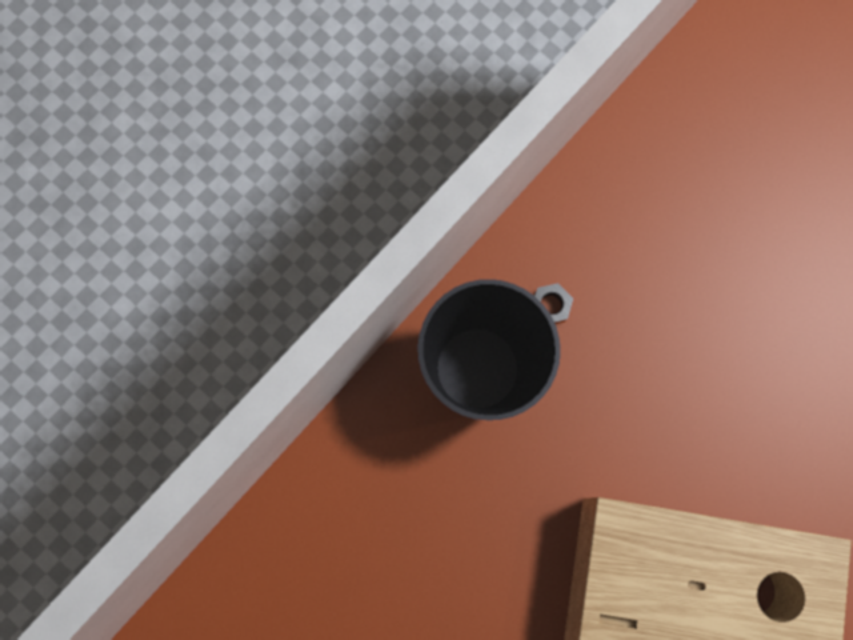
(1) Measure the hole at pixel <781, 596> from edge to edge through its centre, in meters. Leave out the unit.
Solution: 0.031
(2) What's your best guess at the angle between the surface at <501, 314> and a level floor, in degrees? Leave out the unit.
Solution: 82
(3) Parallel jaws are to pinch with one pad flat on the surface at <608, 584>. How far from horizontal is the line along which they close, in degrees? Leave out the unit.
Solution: 90
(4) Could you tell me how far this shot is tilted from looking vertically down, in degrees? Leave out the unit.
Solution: 11
